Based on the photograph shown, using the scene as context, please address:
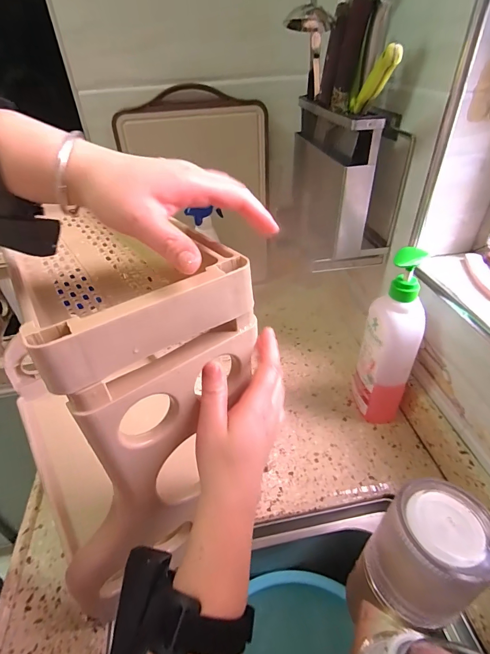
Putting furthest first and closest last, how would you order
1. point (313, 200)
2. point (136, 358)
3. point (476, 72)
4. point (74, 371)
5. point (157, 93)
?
point (313, 200) > point (157, 93) > point (476, 72) > point (136, 358) > point (74, 371)

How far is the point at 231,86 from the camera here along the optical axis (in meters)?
0.690

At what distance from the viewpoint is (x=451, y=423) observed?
1.634 ft

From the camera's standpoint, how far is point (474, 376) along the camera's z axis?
0.452 metres

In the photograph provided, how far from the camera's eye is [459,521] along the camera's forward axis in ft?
0.651

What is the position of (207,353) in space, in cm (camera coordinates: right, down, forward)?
(-3.0, 2.1, 28.2)

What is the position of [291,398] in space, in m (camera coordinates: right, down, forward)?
(0.083, 0.127, 0.628)

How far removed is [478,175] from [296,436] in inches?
18.13

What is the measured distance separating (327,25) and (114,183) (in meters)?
0.451

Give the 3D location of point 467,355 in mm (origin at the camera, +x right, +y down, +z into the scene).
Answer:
(289, 36, 459)

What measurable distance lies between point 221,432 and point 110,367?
0.323ft

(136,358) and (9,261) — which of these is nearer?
(136,358)

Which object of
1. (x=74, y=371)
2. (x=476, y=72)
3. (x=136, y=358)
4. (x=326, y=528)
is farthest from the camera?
(x=326, y=528)

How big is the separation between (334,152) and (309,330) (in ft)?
1.158

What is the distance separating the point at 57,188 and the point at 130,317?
0.345 feet

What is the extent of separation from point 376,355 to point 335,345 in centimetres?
21.0

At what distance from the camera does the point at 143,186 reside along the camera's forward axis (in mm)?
236

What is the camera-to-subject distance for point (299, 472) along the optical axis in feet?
1.708

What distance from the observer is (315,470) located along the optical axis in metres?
0.521

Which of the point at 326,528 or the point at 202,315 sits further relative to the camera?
the point at 326,528

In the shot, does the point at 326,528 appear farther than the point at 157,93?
No

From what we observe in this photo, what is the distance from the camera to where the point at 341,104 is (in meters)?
0.507

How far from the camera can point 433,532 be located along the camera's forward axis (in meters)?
0.193
